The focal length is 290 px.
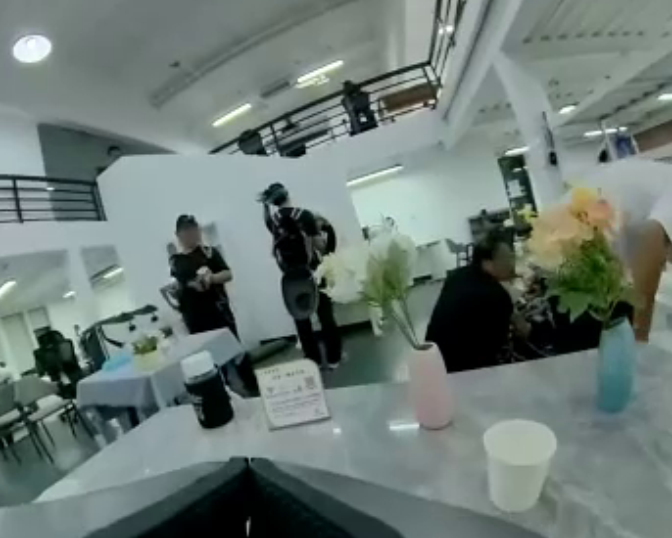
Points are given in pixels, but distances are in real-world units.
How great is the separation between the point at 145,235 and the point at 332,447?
4.49 m

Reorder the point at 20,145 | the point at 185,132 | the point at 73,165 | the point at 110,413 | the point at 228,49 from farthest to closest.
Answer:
the point at 185,132
the point at 228,49
the point at 73,165
the point at 20,145
the point at 110,413

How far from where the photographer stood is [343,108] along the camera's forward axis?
5.11 meters

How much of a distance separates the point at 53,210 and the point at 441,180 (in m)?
6.30

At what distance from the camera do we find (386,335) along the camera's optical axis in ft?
10.77

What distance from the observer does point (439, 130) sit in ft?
15.70

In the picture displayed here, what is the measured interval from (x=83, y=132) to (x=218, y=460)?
643.8 centimetres

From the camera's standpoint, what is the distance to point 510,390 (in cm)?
46.8

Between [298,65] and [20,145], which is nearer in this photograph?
[20,145]

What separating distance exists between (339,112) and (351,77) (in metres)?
1.50

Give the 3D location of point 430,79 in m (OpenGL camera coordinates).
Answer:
(1.648, 3.094, -4.686)

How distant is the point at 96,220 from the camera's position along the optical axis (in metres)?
3.92

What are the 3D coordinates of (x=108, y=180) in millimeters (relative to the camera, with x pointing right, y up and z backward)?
(-3596, 1621, -3919)

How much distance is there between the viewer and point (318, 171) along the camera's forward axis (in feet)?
12.44

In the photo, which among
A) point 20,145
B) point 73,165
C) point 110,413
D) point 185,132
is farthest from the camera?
point 185,132

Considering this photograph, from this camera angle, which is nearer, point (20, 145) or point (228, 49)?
point (20, 145)

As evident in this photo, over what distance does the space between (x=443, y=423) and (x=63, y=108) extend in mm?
6357

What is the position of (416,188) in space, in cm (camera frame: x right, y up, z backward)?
(142.9, 141.1, -538.4)

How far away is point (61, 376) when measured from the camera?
2.19 metres

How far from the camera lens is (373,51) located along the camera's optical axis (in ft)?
18.86

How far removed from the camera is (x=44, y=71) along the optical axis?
3.01 m

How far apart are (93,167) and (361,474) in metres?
6.12

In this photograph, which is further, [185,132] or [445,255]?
[185,132]
